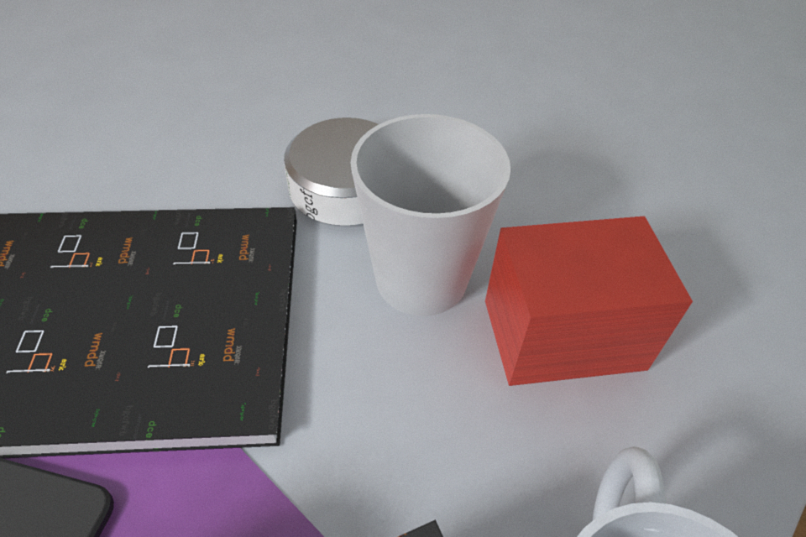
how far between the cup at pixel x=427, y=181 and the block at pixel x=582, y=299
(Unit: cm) about 12.3 cm
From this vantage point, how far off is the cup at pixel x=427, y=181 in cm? about 36.8 cm
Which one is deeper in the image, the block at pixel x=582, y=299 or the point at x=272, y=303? the point at x=272, y=303
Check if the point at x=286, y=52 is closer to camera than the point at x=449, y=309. no
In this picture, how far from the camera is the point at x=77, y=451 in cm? about 30.6 cm
